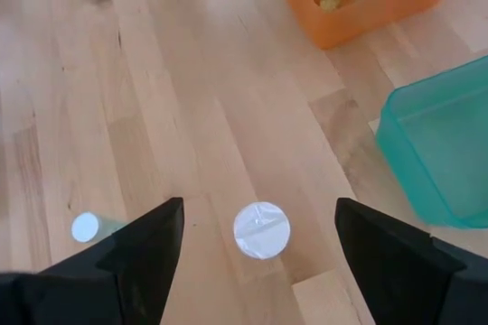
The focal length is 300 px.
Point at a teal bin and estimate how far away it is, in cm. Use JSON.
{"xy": [449, 132], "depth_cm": 30.3}
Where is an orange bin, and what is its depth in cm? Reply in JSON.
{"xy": [331, 27], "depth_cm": 32.5}
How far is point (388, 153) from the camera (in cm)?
29.7
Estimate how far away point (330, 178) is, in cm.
30.9
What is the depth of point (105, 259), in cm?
6.3
